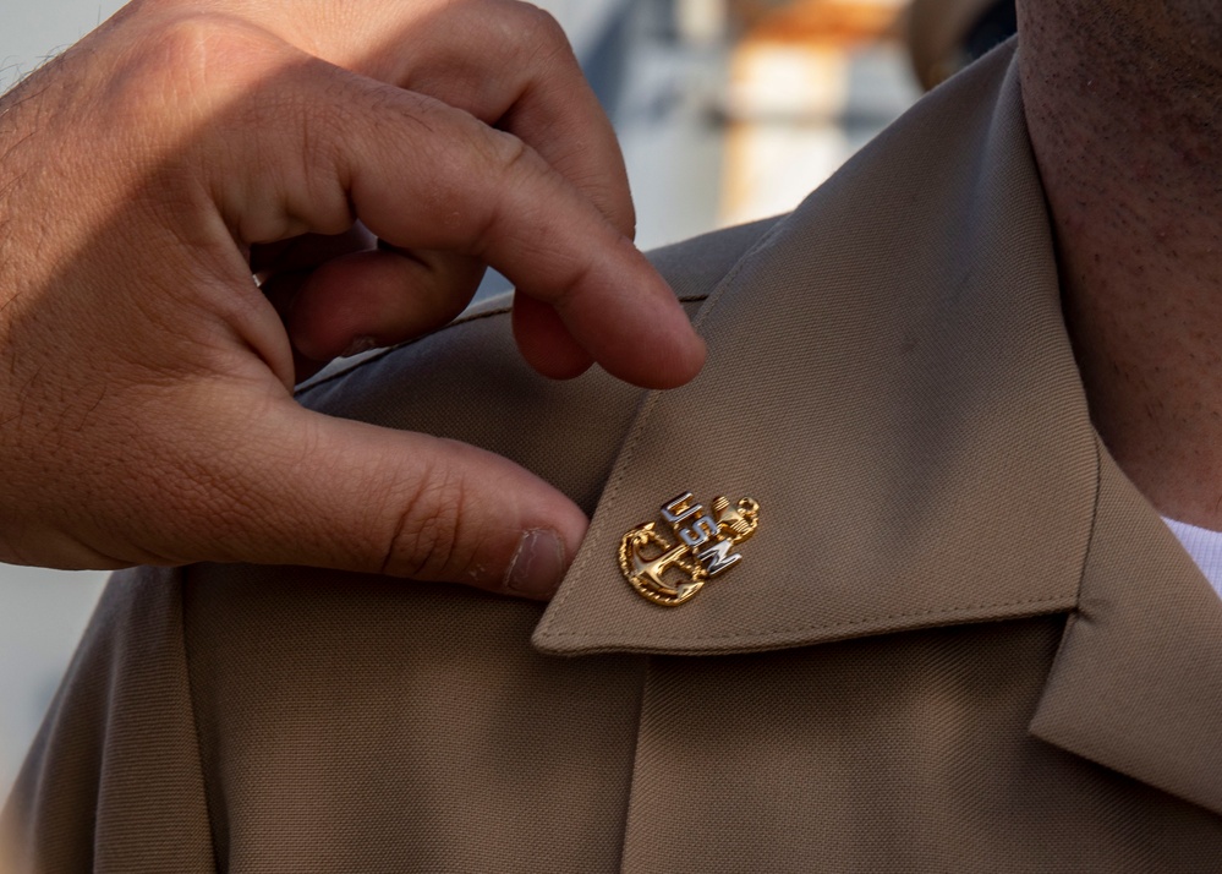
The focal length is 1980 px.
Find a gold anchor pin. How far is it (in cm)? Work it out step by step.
Location: (690, 550)
Endpoints: (628, 582), (759, 504)
Apparent size = sqrt((759 - 628)**2 + (582 - 504)**2) = 152 px
Physical size ~ 2.5 cm
Distance from the camera = focal length * physical size / apparent size = 1980 * 2.5 / 152 = 32.6 cm
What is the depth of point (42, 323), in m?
0.317
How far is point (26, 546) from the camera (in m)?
0.330
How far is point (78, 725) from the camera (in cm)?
37.0
